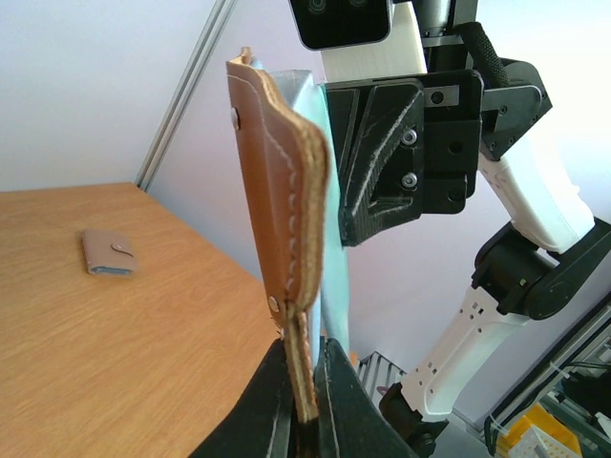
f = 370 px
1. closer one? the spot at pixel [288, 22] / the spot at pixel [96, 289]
The spot at pixel [96, 289]
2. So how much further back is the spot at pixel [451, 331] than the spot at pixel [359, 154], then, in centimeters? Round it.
35 cm
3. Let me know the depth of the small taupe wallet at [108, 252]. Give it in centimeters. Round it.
65 cm
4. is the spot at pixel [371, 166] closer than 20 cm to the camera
Yes
